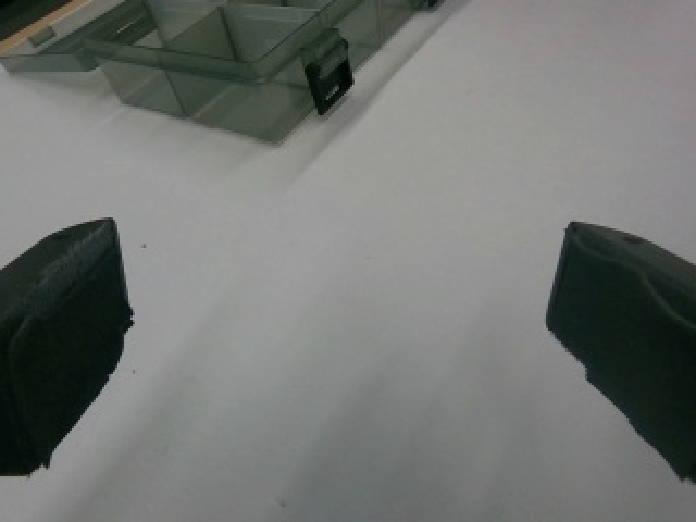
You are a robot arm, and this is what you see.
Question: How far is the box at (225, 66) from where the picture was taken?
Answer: 19.4 centimetres

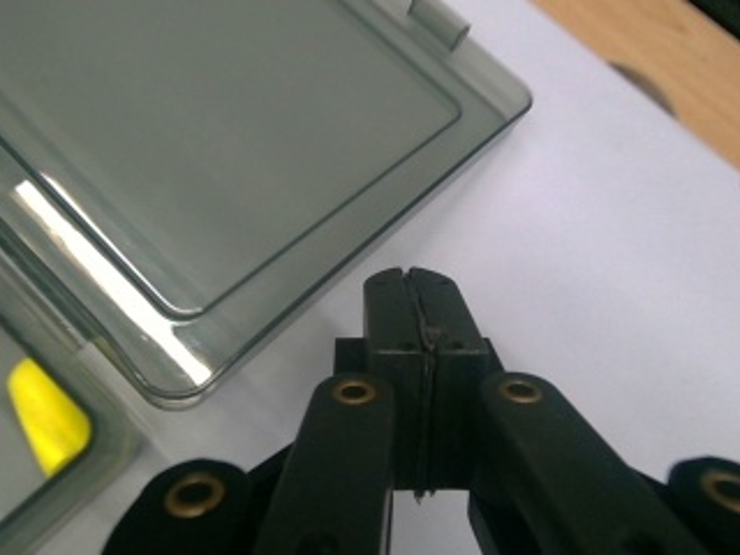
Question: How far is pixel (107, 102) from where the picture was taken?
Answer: 12.9 centimetres

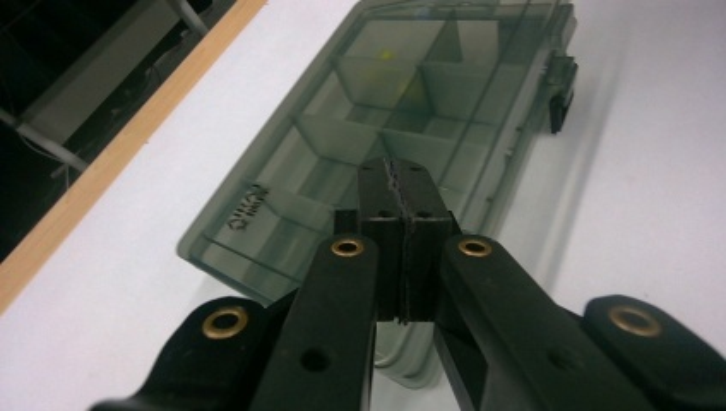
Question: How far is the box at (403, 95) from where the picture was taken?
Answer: 19.5 centimetres

